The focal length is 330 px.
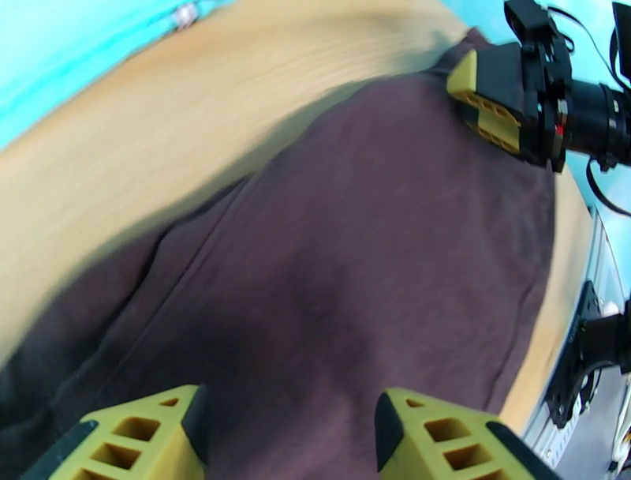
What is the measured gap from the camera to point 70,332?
0.118m

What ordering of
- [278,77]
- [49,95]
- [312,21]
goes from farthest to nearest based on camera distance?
[312,21]
[278,77]
[49,95]

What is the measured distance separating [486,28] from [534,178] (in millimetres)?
361

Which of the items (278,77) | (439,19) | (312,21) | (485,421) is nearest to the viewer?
(485,421)

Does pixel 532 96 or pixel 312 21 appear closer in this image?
pixel 532 96

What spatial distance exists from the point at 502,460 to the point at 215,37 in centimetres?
27.2

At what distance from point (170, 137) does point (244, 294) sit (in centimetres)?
9.8

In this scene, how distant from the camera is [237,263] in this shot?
150 millimetres

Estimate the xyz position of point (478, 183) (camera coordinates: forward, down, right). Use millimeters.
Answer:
(222, -46, 139)

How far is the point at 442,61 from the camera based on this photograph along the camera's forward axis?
27.6 cm

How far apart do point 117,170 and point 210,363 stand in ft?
0.363

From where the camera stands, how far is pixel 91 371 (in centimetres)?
11.7

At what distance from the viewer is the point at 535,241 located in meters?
0.242

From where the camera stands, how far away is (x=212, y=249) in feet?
0.486

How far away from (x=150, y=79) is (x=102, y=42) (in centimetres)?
4.6

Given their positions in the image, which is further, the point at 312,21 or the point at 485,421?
the point at 312,21

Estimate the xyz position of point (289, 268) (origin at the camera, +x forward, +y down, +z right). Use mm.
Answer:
(157, 12, -4)

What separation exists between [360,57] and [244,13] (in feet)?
0.348

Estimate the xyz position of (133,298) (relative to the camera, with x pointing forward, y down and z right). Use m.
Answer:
(0.133, 0.024, -0.073)

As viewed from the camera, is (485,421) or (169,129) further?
(169,129)

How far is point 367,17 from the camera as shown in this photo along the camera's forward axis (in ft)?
0.905

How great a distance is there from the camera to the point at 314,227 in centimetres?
16.5

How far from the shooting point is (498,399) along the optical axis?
0.617 feet
